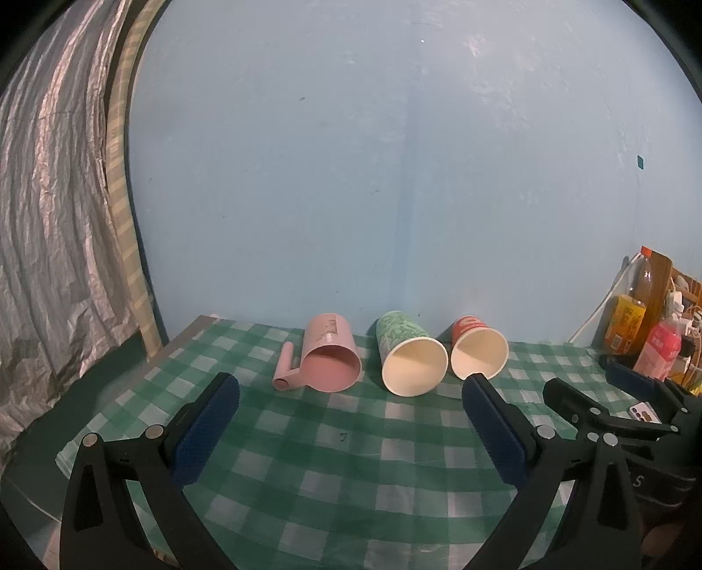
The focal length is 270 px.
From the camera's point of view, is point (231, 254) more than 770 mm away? No
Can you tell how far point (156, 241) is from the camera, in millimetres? About 437 mm.
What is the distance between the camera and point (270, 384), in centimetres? About 33 cm from the camera.
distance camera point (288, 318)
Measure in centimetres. I'd say 47 cm.
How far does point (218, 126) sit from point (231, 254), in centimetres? It comes to 23 cm.
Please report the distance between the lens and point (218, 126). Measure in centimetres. Point (218, 126) sits about 35 cm away.
